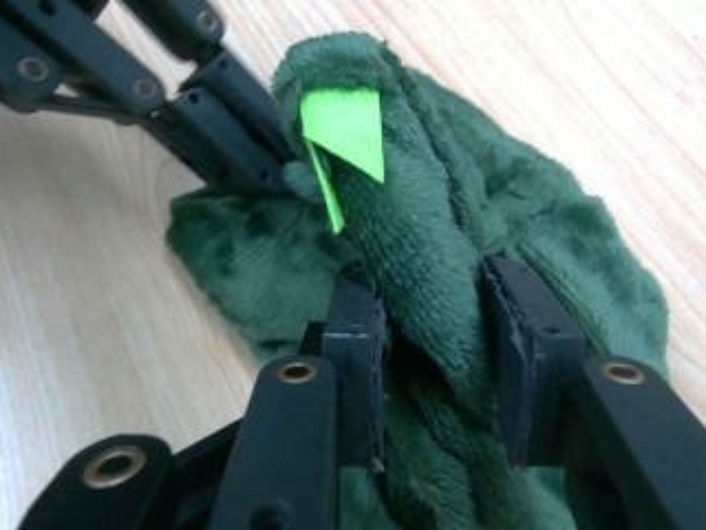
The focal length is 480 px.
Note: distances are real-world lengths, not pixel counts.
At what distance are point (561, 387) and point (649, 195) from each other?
0.172 meters

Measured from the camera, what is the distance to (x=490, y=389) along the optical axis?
89 millimetres

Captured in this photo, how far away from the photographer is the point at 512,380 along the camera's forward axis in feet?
0.255

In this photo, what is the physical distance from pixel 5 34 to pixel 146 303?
3.68 inches

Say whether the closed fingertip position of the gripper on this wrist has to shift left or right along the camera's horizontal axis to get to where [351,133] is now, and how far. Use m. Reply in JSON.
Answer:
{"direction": "left", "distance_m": 0.018}

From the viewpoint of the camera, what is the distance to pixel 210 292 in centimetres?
15.1

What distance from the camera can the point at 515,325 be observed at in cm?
7.9

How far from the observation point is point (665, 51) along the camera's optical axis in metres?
0.245

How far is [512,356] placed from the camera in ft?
0.255

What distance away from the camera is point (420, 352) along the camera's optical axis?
0.095 metres

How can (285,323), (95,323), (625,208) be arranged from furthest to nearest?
1. (625,208)
2. (95,323)
3. (285,323)

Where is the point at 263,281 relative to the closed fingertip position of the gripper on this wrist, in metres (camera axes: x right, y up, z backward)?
(-0.045, 0.001, -0.037)

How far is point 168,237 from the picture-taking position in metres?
0.165

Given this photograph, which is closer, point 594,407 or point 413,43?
point 594,407

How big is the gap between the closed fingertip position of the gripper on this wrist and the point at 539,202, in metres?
0.047

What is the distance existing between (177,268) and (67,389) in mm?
52

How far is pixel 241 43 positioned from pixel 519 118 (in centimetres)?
14.0

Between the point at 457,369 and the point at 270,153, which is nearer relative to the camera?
the point at 457,369

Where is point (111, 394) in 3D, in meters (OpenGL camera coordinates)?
(-0.078, -0.042, -0.162)

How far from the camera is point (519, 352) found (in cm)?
7.4

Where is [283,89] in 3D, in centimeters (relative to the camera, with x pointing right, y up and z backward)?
(-1.3, 3.3, -9.2)

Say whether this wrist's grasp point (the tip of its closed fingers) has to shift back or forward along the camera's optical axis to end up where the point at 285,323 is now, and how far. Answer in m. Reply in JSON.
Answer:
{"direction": "forward", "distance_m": 0.031}

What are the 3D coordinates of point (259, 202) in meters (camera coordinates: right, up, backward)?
(-0.030, 0.020, -0.157)

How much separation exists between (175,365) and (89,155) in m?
0.101

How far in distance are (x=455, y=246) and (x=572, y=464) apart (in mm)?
44

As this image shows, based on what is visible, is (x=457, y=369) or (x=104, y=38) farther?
(x=104, y=38)

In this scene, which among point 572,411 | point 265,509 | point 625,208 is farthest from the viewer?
point 625,208
